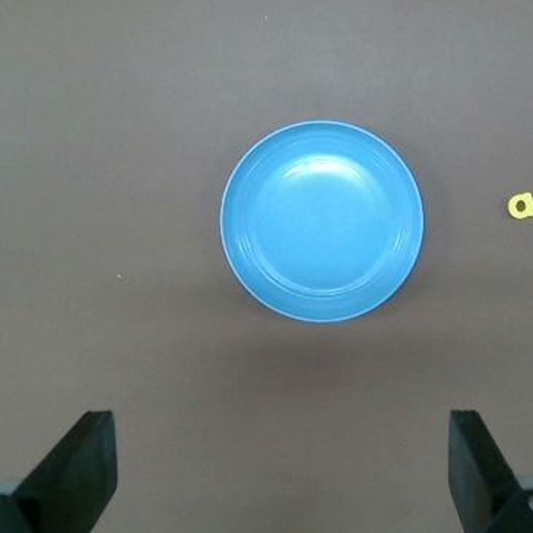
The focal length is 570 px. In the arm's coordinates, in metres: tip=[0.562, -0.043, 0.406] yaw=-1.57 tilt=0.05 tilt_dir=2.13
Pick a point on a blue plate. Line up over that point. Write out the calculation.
Blue plate: at (320, 203)
Where the gripper would land: (327, 224)
Gap right in the picture ≈ -0.007 m
Gap up in the picture ≈ 0.021 m
Picture right, in the arm's axes = (cos(yaw), sin(yaw)) = (cos(-1.57), sin(-1.57)) = (0.001, -1.000)
Picture up, in the arm's axes = (-sin(yaw), cos(yaw)) = (1.000, 0.001)
Move = gap right × picture right + gap up × picture up = -0.007 × (0.001, -1.000) + 0.021 × (1.000, 0.001) = (0.021, 0.007) m
Target = tip + move = (0.562, -0.043) + (0.021, 0.007) = (0.583, -0.036) m
Distance to move = √(0.021² + 0.007²) = 0.022 m
Lined up to begin with (within 0.02 m)? 0.022 ≥ 0.02, so no
